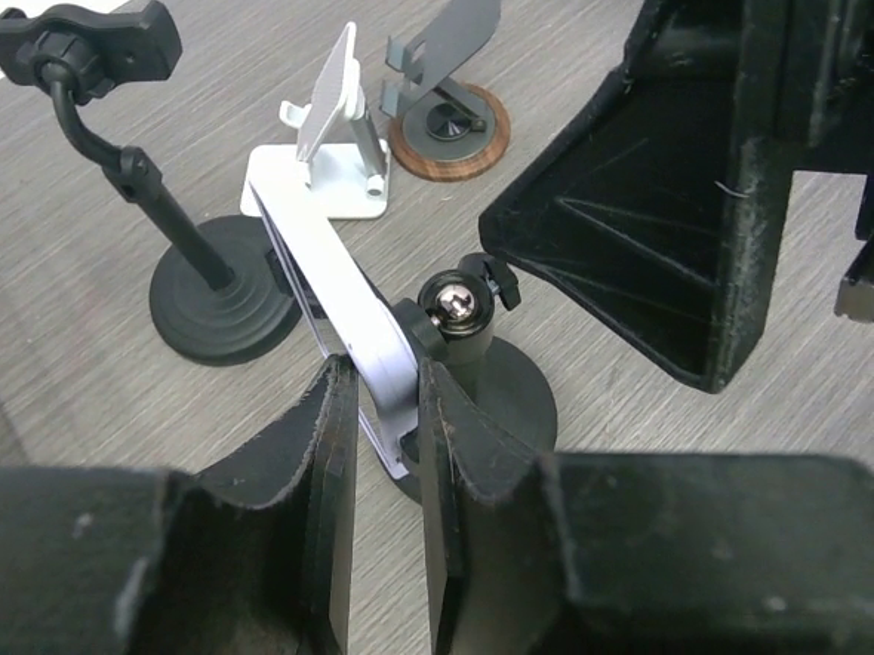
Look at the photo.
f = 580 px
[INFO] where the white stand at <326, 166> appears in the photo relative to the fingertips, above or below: Above
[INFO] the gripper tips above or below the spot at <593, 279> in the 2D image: Below
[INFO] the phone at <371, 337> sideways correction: Left by 0.4 cm
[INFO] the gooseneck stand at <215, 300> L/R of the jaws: Left
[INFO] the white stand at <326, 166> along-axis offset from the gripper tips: 27.6 cm
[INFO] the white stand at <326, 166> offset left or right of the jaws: Left by 5.0 cm
